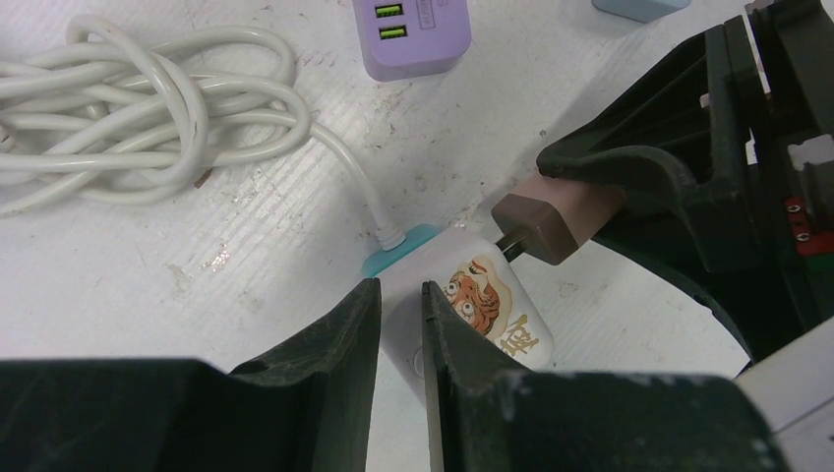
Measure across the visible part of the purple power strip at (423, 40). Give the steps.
Real size ≈ 5.1 cm
Opposite edges: (360, 40), (470, 40)
Size in pixels = 470 - 360 = 110 px
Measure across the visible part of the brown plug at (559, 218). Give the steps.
Real size ≈ 3.9 cm
Opposite edges: (527, 180), (582, 244)
Size in pixels = sqrt((582 - 527)^2 + (244 - 180)^2) = 84 px
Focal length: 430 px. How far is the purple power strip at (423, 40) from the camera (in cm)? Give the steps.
Distance from the camera = focal length * real size / size in pixels = 430 * 5.1 / 110 = 19.9 cm
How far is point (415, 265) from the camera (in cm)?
15.8
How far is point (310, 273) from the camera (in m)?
0.233
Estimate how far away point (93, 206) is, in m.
0.210
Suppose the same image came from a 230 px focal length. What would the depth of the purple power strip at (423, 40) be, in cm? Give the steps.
Distance from the camera = focal length * real size / size in pixels = 230 * 5.1 / 110 = 10.7 cm
